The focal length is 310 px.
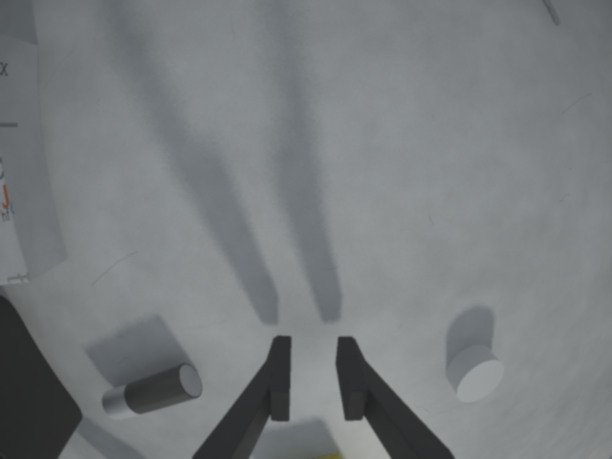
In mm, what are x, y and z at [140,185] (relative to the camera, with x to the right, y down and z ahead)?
(-78, -21, 132)

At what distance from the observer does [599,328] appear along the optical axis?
0.18 meters

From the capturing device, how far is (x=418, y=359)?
6.52 inches

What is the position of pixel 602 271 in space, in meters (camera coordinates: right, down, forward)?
(0.231, 0.032, 0.163)

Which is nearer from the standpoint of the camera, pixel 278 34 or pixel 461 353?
pixel 278 34

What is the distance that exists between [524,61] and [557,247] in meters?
0.12

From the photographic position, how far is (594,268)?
161 mm

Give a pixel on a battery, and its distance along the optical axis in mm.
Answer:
(153, 392), 141 mm

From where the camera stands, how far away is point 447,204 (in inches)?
5.61

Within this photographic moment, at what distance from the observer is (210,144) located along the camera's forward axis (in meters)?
0.13

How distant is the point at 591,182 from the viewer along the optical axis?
14.4 centimetres

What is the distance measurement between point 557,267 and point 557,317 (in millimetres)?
45

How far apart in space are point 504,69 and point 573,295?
0.540ft

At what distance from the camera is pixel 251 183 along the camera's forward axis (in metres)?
0.14

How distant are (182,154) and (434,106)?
11.8cm

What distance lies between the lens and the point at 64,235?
136 millimetres

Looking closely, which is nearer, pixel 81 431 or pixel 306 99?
pixel 306 99
